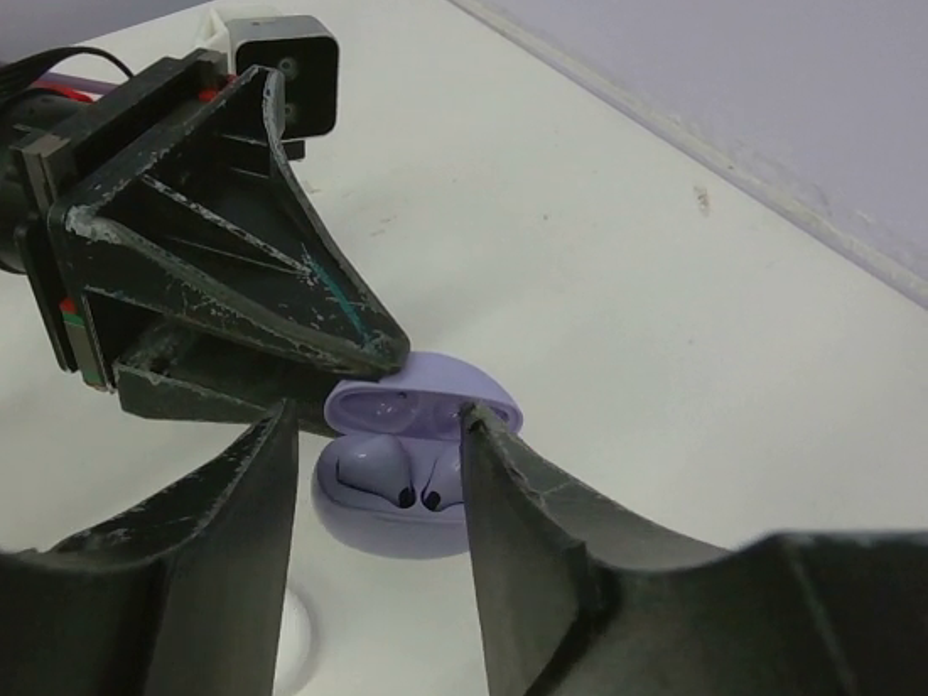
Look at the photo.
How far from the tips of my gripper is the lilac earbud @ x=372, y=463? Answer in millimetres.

11 mm

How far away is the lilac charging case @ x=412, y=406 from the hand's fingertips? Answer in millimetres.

9 mm

